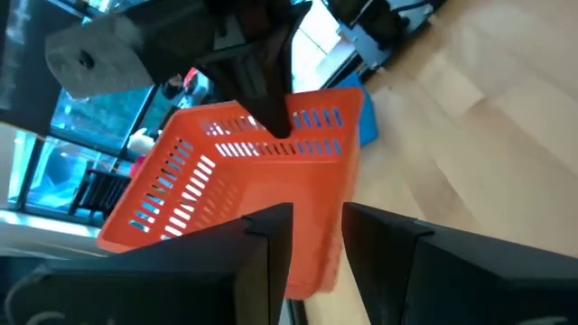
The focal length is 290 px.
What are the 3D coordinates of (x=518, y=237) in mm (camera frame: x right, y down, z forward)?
(234, 75, 298)

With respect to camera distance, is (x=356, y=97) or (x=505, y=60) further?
(x=505, y=60)

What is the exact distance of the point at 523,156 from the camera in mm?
324

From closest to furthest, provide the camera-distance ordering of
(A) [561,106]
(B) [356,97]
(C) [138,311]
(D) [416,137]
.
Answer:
(C) [138,311] < (B) [356,97] < (A) [561,106] < (D) [416,137]

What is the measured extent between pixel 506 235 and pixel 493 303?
0.333m

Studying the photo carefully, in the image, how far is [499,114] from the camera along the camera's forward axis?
1.187 ft

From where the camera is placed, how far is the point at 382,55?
0.515 metres

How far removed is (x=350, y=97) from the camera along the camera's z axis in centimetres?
18.9

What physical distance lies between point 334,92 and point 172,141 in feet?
0.482

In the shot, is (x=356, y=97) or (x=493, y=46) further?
(x=493, y=46)

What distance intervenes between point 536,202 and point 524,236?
0.125 feet

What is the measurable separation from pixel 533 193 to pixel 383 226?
0.325 m

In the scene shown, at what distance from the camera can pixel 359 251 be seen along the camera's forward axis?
0.090m

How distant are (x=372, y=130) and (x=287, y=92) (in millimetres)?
329

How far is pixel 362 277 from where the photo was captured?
0.089 m

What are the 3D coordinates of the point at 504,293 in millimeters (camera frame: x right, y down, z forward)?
(31, 19, 42)

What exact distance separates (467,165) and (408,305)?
36.5cm

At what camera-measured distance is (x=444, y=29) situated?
1.586 feet

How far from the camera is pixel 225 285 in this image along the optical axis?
3.7 cm

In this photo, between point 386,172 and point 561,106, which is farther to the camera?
point 386,172

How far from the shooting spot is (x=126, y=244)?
0.205 metres

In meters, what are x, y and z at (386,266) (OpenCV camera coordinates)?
(0.024, 0.026, 0.075)

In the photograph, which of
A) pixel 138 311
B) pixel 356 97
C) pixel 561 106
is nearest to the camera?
pixel 138 311
